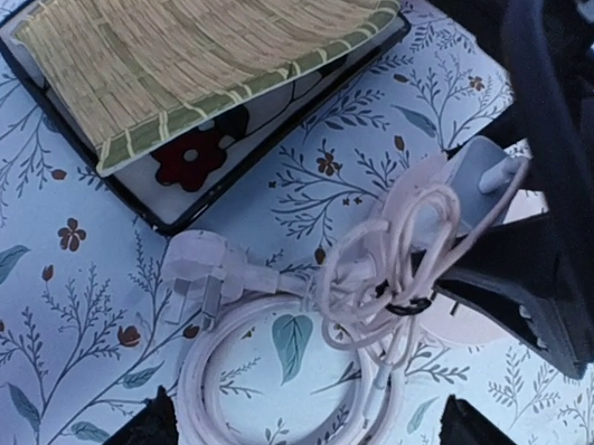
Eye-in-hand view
What's the depth to the spot at pixel column 21, row 43? Report lengths in cm. 16.2
How far are the spot at pixel column 94, row 432 and the spot at pixel column 235, row 425 from each other? Report lengths in cm. 7.1
How far is the spot at pixel column 101, row 284 from me, looking through this camera? Report lengths in cm. 17.0
Estimate the distance from the camera to the spot at pixel column 67, row 349. Report lengths in cm. 15.9
Which one is more in the foreground, the spot at pixel column 558, row 375 or the spot at pixel column 94, row 432? spot at pixel column 94, row 432
